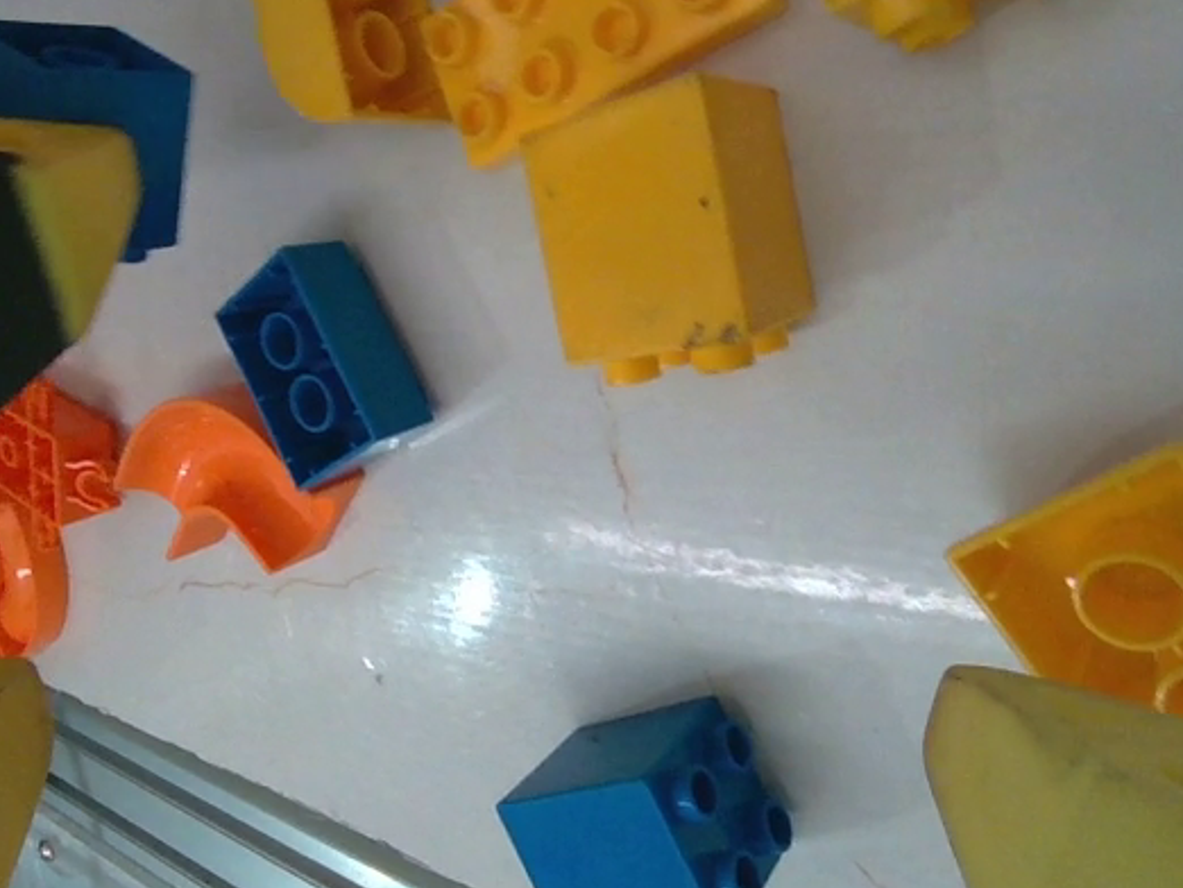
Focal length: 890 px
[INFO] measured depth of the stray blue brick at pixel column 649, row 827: 154 millimetres
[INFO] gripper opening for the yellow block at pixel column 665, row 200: 41 millimetres
